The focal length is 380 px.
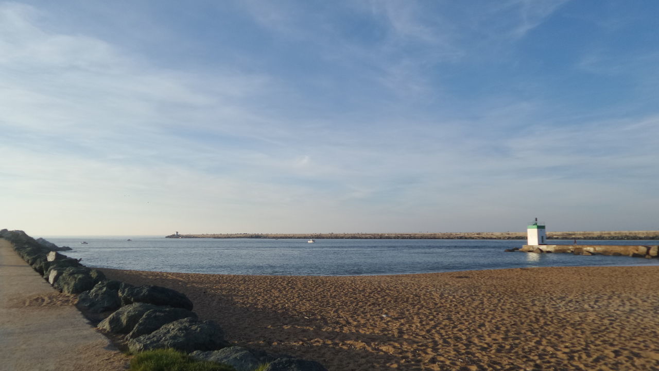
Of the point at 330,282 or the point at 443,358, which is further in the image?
the point at 330,282

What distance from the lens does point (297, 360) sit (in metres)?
6.12

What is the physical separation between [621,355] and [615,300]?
904 cm

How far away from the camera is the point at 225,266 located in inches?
1609

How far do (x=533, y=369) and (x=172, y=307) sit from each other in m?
9.85

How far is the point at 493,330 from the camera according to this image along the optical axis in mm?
11672

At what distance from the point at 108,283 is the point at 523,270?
28986 millimetres

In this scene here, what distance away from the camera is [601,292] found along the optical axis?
18812mm

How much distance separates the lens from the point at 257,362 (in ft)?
21.2

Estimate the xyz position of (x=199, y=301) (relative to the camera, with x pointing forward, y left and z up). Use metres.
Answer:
(16.27, 5.60, -5.00)

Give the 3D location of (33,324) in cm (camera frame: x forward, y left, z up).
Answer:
(1049, 822, -386)

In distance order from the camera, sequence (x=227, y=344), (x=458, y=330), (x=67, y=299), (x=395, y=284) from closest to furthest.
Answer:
(x=227, y=344)
(x=458, y=330)
(x=67, y=299)
(x=395, y=284)

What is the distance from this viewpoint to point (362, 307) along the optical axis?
15.2 metres

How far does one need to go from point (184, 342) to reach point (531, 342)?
894cm

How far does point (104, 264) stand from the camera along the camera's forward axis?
4409 centimetres

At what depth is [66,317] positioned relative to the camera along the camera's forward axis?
11.3 metres

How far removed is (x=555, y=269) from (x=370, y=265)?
666 inches

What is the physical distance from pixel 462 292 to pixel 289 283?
9784 mm

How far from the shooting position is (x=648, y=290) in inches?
757

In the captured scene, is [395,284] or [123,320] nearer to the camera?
[123,320]

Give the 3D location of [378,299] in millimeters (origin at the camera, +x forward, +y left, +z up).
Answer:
(17125, -2207, -5150)

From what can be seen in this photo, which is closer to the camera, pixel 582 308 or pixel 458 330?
pixel 458 330

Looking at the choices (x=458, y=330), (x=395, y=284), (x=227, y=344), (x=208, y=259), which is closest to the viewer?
(x=227, y=344)
